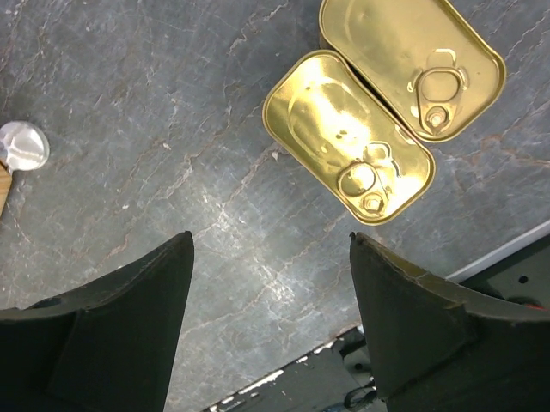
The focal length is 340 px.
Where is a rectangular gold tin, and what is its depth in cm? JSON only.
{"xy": [331, 124], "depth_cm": 18.4}
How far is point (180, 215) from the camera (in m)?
0.26
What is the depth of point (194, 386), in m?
0.30
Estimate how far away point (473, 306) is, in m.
0.07
